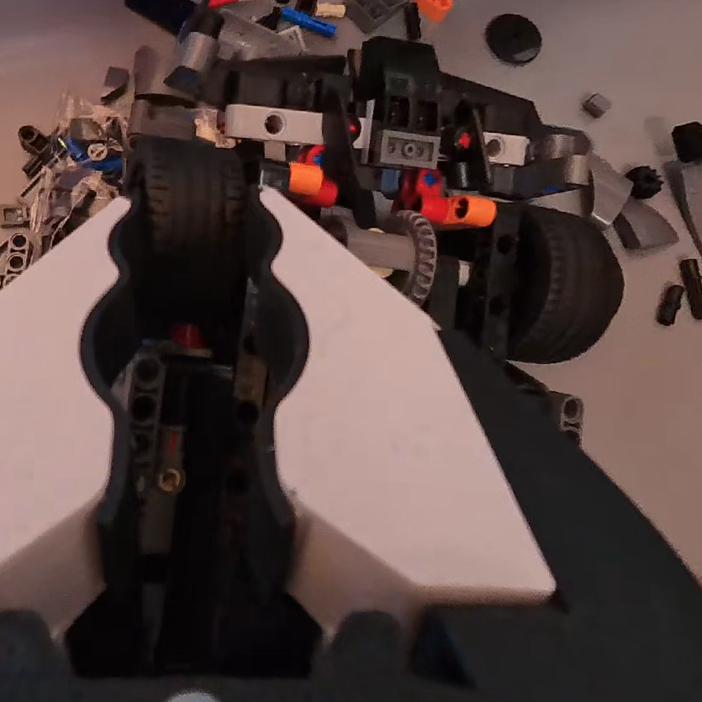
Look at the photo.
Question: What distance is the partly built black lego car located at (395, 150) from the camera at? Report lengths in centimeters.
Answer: 17

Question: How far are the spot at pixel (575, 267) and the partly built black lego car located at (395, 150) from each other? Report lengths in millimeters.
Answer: 57

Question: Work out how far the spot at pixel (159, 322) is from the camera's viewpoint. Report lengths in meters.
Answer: 0.14

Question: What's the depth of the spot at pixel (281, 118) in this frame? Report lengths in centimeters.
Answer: 16

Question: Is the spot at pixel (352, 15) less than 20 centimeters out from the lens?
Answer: No

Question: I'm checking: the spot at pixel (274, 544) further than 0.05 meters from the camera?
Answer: Yes

